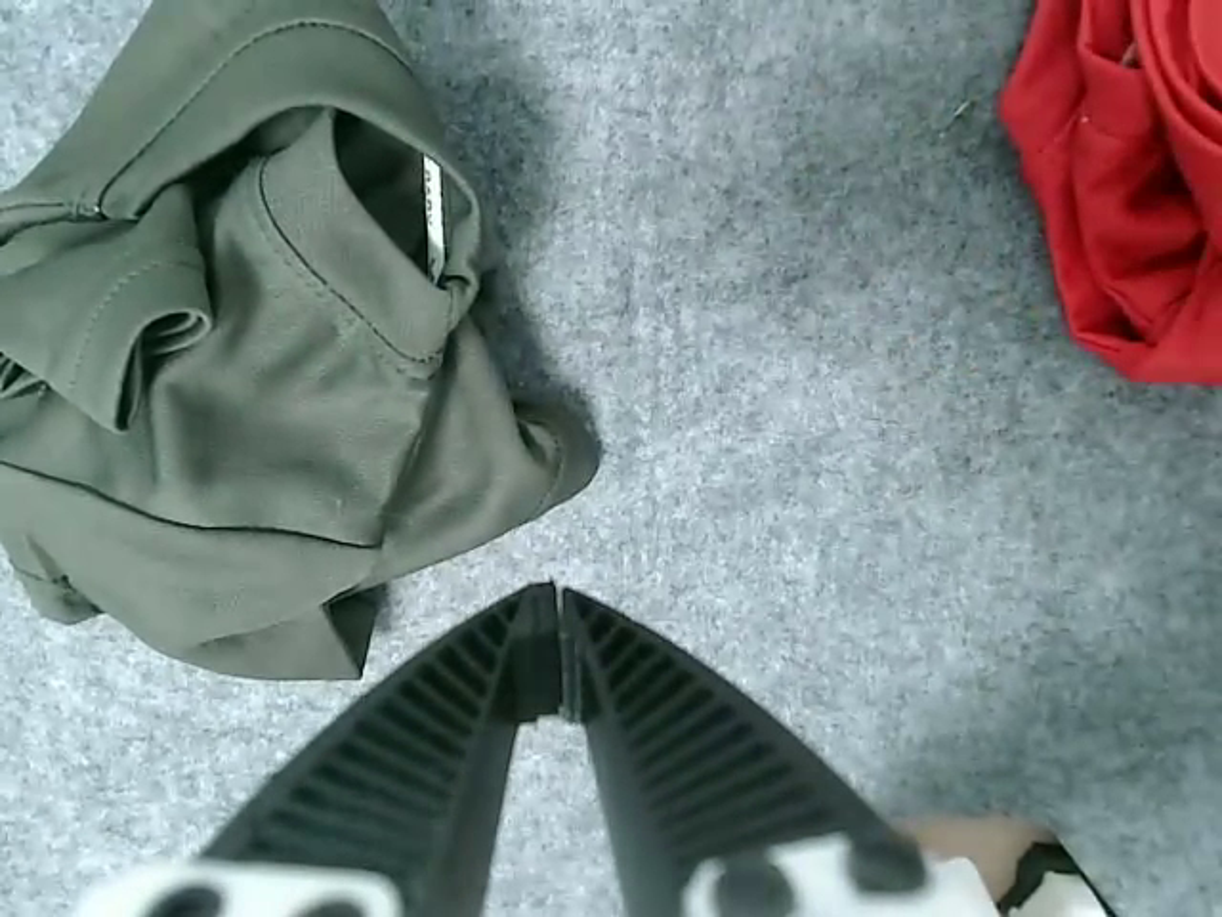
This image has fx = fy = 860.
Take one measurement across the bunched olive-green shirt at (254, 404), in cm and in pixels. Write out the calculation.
Physical size: about 15.4 cm
Opposite edges: (98, 86), (369, 636)
Size in the image = sqrt((369 - 98)^2 + (636 - 86)^2) = 613 px
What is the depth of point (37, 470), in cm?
20.5
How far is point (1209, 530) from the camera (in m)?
0.225
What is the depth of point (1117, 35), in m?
0.174
